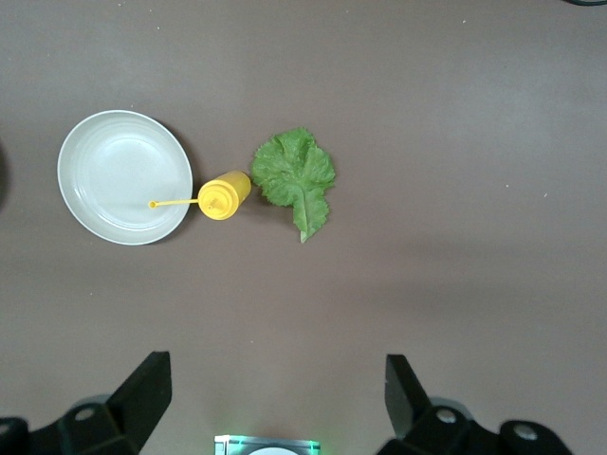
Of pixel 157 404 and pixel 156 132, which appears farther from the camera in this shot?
pixel 156 132

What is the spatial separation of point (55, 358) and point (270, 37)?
2.108ft

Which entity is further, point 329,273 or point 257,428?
point 257,428

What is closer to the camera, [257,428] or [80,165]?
[80,165]

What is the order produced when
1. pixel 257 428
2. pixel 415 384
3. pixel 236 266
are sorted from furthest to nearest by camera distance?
pixel 257 428
pixel 236 266
pixel 415 384

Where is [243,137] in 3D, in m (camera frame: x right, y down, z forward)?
(-0.094, -0.137, 0.552)

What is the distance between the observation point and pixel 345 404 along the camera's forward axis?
0.665 m

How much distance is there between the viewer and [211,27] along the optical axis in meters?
0.513

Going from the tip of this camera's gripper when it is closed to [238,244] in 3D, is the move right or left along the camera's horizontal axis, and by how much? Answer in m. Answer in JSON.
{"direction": "left", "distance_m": 0.097}

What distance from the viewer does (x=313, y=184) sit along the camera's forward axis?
55.4cm

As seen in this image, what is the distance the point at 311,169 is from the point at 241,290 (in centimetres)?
23.2

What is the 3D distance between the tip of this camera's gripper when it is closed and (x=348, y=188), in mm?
433

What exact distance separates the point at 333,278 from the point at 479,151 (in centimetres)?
30.2

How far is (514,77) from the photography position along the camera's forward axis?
53.6 cm

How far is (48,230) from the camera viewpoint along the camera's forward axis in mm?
580

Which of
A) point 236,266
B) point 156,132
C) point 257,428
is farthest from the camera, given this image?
point 257,428

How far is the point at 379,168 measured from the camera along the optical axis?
1.853 ft

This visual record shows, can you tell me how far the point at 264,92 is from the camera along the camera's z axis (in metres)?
0.536

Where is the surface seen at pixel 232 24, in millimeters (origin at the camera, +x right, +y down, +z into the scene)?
(-103, -289, 513)

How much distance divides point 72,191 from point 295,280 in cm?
36.7

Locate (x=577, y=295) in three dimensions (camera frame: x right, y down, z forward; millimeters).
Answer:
(463, 113, 620)

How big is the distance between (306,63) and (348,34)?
71mm

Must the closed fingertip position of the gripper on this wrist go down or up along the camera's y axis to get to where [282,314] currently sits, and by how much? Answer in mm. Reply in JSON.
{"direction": "down", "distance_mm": 84}

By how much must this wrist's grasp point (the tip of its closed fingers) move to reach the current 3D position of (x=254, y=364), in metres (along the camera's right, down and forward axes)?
(-0.079, 0.178, 0.479)

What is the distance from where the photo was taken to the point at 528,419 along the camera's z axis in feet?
2.228

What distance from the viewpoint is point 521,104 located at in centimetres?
54.5

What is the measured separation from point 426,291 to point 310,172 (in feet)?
0.914
